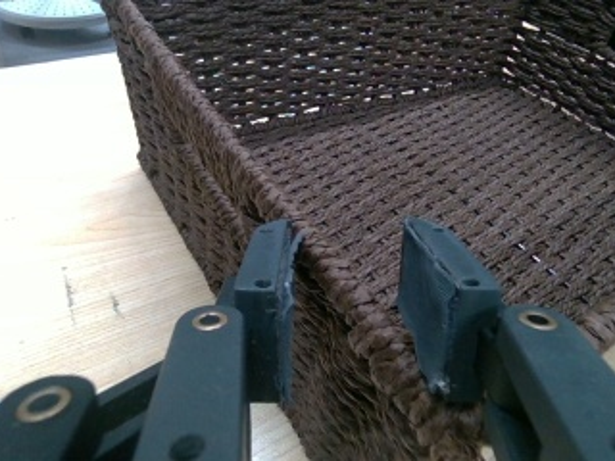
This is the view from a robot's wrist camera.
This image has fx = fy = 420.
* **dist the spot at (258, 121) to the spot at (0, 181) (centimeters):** 18.1
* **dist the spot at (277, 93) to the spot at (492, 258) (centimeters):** 18.9
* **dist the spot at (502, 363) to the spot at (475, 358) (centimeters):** 0.8
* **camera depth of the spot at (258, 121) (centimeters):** 31.3
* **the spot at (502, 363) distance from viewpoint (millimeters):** 68
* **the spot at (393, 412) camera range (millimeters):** 88
